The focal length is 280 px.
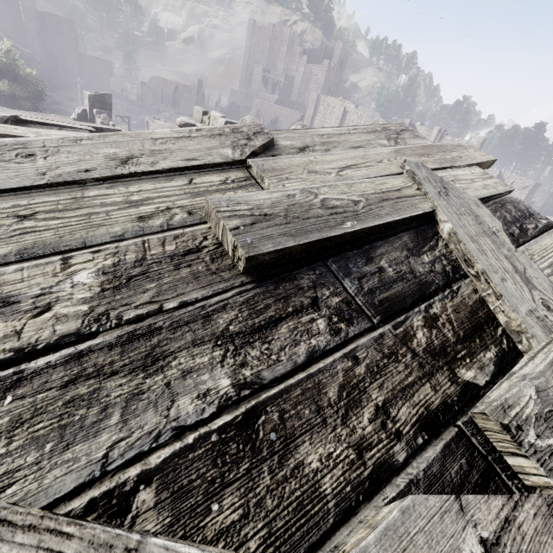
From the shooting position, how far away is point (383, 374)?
1.49m

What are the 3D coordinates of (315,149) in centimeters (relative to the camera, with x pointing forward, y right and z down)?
(298, 42, -137)

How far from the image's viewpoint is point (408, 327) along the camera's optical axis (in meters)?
1.72

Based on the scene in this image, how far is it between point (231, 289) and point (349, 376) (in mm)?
809

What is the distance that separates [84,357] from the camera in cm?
124

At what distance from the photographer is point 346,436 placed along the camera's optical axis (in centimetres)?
126

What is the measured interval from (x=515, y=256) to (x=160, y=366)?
8.88 ft

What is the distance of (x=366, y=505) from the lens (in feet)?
3.65

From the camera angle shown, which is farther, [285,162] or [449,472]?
[285,162]

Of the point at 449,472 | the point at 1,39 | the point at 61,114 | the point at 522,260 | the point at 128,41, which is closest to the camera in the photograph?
the point at 449,472

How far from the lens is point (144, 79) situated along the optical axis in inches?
3091

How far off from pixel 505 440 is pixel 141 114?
63.6 meters

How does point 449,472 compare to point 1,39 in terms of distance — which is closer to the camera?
point 449,472

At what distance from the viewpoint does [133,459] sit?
105 cm

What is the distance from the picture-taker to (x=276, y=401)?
1288 mm

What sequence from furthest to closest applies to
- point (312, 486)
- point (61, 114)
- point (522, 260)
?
point (61, 114), point (522, 260), point (312, 486)

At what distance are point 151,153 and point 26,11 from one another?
64.8 metres

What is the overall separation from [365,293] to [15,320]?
187 cm

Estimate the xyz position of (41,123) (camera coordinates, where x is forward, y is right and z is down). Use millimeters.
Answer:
(5441, -4634, -3018)

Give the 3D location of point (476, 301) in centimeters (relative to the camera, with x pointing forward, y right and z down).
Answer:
(201, 145, 18)

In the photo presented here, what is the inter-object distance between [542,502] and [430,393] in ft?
1.70

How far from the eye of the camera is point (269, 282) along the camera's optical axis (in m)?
1.72

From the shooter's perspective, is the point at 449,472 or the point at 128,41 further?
the point at 128,41
